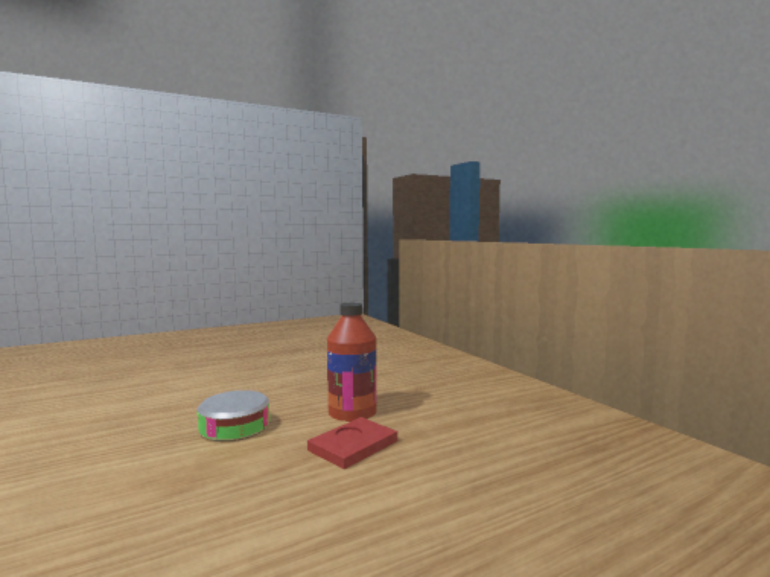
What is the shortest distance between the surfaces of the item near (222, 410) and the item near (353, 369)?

3.0 inches

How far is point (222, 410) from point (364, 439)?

6.8 inches

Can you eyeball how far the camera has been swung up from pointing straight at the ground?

83°

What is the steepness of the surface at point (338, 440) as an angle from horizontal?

6°

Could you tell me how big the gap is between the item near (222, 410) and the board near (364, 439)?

3.0 inches

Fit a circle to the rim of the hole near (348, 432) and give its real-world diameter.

1.2 inches

